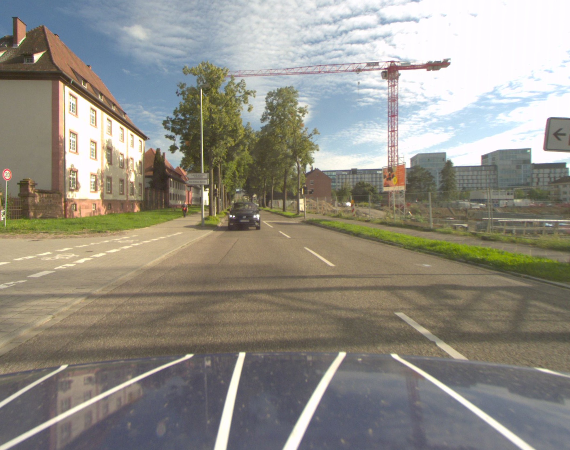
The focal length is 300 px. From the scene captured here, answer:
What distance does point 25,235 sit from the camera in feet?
40.8

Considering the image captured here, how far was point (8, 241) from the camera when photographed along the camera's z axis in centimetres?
1105

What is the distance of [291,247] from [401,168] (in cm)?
1604

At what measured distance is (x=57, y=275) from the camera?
19.9 ft

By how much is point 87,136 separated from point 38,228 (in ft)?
49.2

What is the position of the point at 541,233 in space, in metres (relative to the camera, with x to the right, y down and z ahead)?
(12.27, 0.32, 16.59)

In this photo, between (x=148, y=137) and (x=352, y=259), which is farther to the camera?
(x=148, y=137)

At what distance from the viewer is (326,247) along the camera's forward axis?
1130 centimetres

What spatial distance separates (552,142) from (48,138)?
2823cm

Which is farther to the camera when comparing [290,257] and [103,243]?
[103,243]

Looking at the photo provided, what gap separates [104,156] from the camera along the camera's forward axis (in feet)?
94.7

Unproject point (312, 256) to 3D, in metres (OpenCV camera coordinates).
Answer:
(0.71, 0.94, 9.25)

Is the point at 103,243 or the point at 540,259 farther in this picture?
the point at 103,243

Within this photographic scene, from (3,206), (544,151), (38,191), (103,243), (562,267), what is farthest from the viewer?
(38,191)

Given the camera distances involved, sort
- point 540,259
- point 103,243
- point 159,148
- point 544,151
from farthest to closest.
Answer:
point 159,148 → point 103,243 → point 540,259 → point 544,151

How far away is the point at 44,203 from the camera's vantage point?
19099 mm

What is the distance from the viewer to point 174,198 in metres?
65.2

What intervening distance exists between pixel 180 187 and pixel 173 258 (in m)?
68.8

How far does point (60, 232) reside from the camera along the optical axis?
539 inches

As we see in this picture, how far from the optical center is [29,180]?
17.5m

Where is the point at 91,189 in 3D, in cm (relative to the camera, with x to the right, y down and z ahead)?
(-1899, -339, 2631)

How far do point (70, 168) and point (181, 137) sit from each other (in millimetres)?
10199

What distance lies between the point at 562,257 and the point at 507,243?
2.29m
